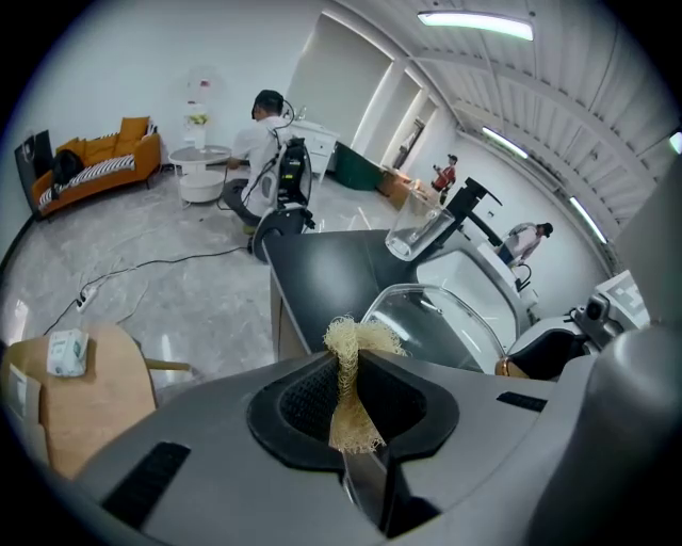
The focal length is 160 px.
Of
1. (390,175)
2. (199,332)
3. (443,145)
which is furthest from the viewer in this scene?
(443,145)

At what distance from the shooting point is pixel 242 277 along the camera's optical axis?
3.009 ft

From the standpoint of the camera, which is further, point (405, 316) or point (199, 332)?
point (199, 332)

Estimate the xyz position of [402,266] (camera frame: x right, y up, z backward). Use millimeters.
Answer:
(90, 10, -253)

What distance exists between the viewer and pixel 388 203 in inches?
118.06

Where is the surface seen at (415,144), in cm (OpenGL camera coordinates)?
(174.2, 324.7, -329.1)

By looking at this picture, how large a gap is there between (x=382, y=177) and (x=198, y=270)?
334.1 centimetres

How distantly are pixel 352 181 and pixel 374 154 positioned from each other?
125.4 cm

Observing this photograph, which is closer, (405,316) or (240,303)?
(405,316)

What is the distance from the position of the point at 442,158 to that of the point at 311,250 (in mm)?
5883

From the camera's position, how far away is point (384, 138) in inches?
112.54

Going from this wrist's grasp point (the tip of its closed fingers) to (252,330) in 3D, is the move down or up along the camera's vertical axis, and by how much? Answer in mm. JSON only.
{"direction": "down", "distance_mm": 249}

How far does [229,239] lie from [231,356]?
0.85 metres

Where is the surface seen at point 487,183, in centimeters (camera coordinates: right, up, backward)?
(396.3, 248.7, -333.8)

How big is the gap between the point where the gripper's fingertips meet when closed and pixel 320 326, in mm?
41

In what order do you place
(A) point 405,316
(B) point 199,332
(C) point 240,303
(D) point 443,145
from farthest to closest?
(D) point 443,145, (C) point 240,303, (B) point 199,332, (A) point 405,316

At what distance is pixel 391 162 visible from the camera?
11.184 feet

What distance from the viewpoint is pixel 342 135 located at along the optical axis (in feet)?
8.03

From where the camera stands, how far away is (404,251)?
25.4cm

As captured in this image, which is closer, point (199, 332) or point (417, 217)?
point (417, 217)

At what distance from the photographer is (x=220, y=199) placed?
1.28 meters

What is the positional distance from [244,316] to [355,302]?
0.85 metres

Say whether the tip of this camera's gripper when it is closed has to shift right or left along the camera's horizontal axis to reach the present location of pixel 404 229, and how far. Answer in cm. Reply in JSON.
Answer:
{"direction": "right", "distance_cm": 8.0}

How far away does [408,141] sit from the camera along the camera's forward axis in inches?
122.30

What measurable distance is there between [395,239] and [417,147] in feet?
15.71

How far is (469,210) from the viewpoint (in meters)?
0.30

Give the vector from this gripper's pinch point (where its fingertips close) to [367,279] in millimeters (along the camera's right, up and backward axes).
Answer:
(18, 44, -89)
